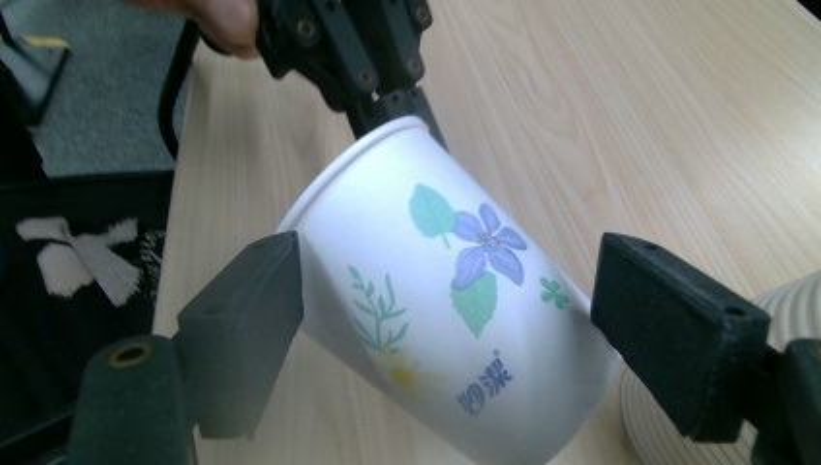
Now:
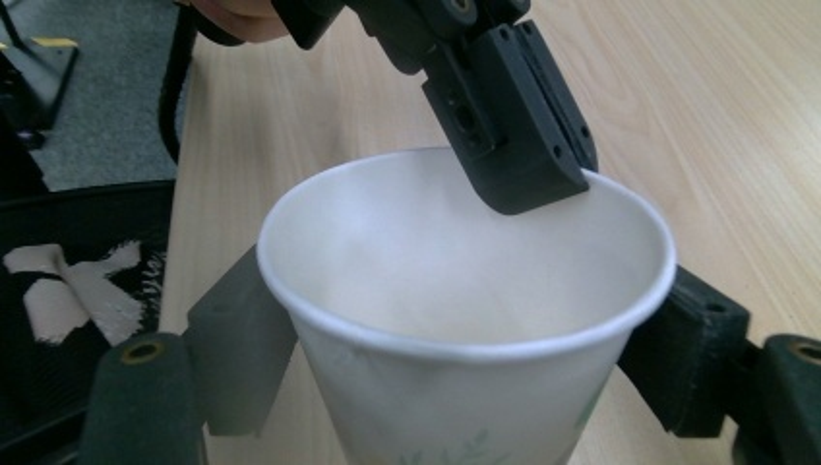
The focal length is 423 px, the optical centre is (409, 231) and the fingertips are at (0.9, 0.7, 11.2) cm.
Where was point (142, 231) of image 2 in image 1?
[137, 213]
